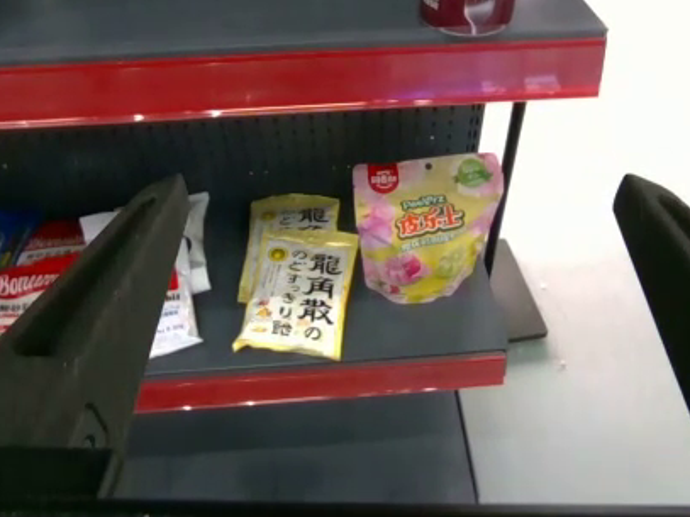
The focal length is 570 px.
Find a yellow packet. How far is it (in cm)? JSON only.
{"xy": [299, 273], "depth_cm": 76.5}
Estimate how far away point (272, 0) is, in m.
0.437
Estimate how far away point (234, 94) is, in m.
0.384
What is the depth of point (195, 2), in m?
0.438
